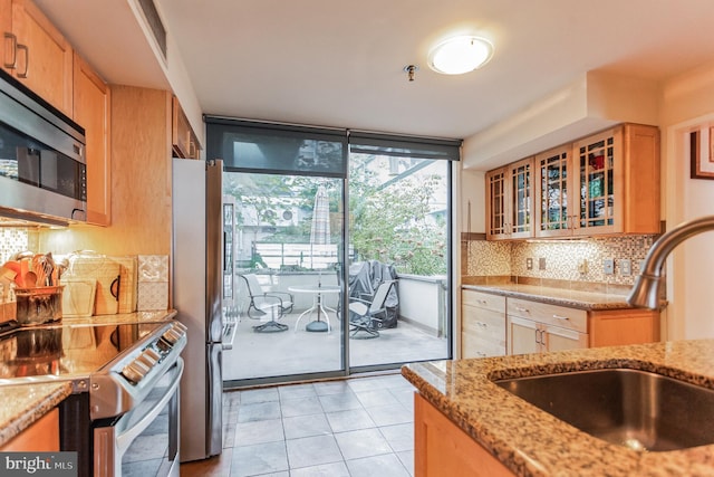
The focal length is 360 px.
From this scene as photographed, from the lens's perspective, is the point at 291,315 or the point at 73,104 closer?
the point at 73,104

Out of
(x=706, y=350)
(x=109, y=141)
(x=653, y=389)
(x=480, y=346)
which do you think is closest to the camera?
(x=653, y=389)

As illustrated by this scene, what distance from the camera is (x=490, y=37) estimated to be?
1972 mm

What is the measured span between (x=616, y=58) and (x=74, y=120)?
2.95 meters

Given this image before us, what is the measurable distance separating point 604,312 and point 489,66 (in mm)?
1734

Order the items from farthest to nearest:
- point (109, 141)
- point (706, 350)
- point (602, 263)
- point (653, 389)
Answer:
1. point (602, 263)
2. point (109, 141)
3. point (706, 350)
4. point (653, 389)

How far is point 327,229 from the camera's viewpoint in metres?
3.56

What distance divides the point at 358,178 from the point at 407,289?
78.8 inches

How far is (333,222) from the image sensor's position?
11.7 ft

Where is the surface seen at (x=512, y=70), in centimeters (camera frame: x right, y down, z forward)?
(100, -108, 234)

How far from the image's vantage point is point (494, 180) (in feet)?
12.5

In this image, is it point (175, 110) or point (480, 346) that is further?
point (480, 346)

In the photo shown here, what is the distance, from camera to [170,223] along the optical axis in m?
2.07

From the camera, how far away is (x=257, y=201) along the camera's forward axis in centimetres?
341

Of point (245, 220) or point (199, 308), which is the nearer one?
point (199, 308)

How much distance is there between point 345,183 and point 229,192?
1.08 m

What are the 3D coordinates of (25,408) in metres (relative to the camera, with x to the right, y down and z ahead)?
(-0.77, 0.39, 0.85)

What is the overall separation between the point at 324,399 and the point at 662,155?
3.09 meters

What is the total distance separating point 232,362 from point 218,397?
1.21 meters

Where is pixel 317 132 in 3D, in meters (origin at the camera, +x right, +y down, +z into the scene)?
(-0.37, -0.99, 3.41)

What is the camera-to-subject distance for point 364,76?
244 centimetres

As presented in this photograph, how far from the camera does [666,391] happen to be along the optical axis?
1005 millimetres

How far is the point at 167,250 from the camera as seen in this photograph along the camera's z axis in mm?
2064
